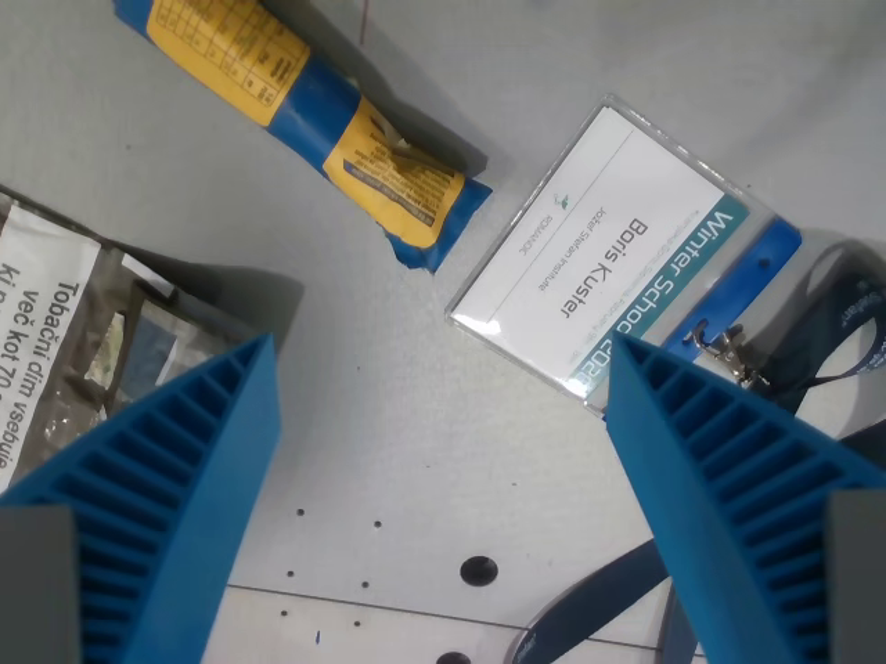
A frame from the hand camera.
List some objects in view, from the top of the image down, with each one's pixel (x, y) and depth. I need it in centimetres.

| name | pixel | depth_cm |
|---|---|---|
| blue and yellow packet | [237, 49] | 27.0 |
| dark blue lanyard | [857, 296] | 32.3 |

